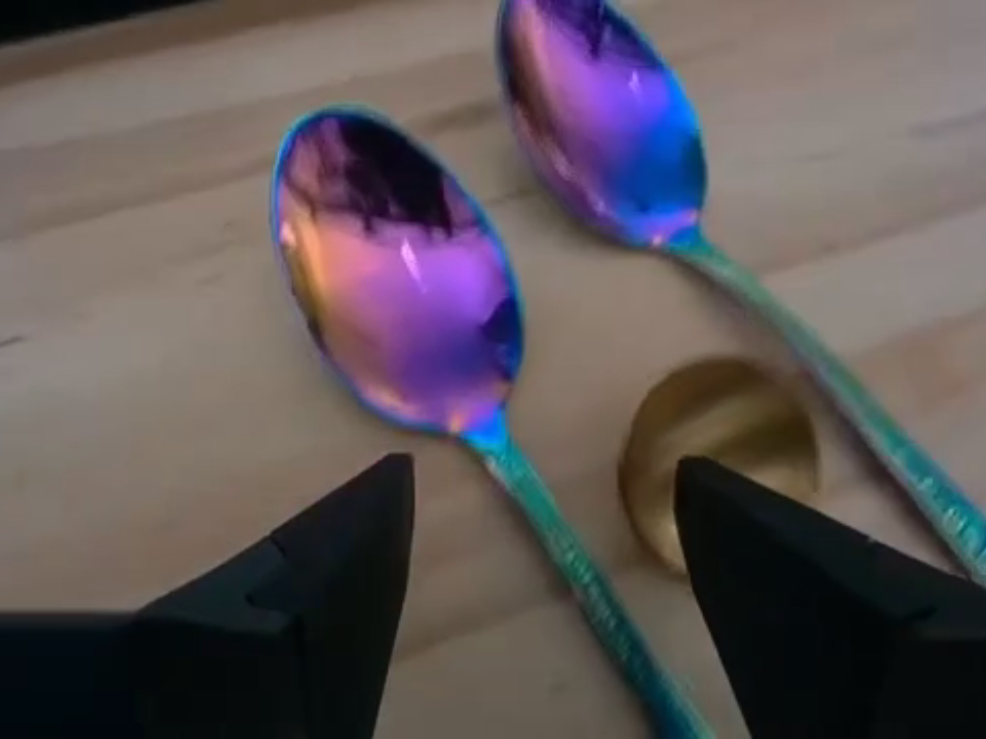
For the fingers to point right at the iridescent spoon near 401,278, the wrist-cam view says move up.
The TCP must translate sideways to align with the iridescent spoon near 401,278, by 2.6 cm to the left.
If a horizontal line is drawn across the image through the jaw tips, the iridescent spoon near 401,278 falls above it.
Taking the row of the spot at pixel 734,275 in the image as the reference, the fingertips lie below it.
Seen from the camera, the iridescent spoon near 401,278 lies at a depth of 11.8 cm.
